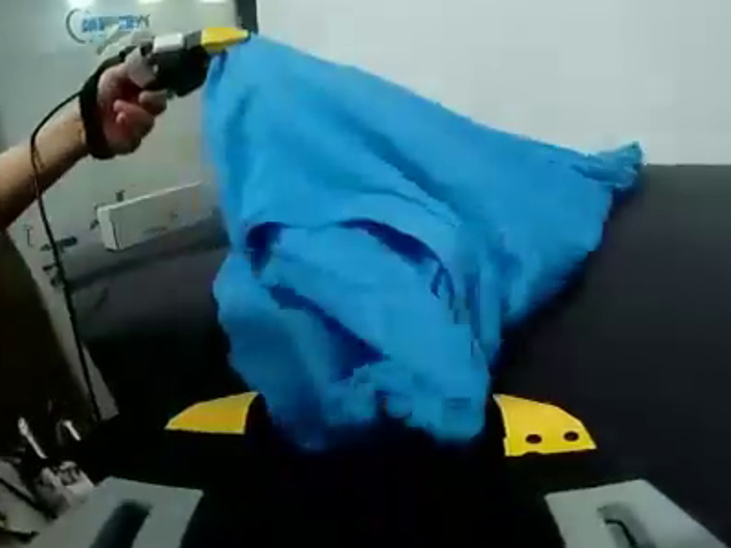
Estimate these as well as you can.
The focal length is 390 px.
Would you say pixel <640, 74> is behind pixel <556, 99>, depth-wise, from the camera's view? (yes/no)
no
Would you say pixel <462, 17> is behind pixel <642, 134>, depth-wise, from the camera's view? (yes/no)
yes
Would you say pixel <392, 76> is behind pixel <191, 63>, depth-wise, from the camera's view? (yes/no)
yes
Tell me how far into the scene pixel <88, 32> sits, measured from the camera. In millimeters, please.
640 mm
Any idea how far pixel <392, 76> is from pixel <556, 99>? In millimeters, please.
363 mm
